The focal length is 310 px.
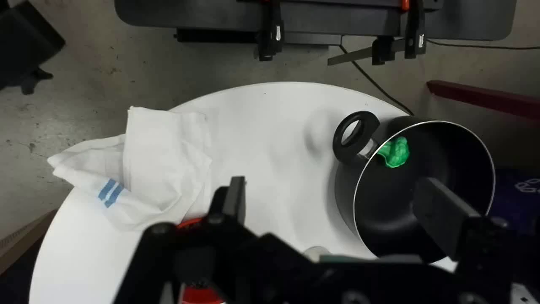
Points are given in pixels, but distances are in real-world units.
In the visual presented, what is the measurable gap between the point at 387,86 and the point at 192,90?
0.909m

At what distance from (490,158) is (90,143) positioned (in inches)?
25.28

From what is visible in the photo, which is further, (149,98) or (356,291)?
(149,98)

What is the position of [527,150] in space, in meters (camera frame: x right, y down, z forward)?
(1.370, -0.010, 1.647)

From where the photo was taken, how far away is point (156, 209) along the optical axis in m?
0.502

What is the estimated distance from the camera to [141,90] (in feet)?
4.581

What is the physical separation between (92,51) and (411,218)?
139.3cm

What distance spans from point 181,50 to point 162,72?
0.132 metres

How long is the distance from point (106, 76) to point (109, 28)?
0.670 feet

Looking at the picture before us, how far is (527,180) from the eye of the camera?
1226 millimetres

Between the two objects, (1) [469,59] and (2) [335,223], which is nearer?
(2) [335,223]

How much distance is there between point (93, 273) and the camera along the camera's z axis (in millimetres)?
542

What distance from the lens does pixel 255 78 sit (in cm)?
144.5

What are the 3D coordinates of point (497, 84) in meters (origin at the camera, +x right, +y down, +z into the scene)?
(1.129, -0.339, 1.540)

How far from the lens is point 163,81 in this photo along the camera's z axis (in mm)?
1399

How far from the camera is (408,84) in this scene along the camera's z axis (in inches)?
57.76

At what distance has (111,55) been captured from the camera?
53.10 inches

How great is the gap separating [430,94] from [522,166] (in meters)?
0.699

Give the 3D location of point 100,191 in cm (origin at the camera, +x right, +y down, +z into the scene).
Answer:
(-26.1, 6.0, 47.8)

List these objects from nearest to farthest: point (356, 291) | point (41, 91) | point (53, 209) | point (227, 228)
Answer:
1. point (356, 291)
2. point (227, 228)
3. point (41, 91)
4. point (53, 209)

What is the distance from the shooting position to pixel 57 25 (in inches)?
51.02

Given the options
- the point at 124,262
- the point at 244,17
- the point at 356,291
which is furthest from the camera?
the point at 124,262
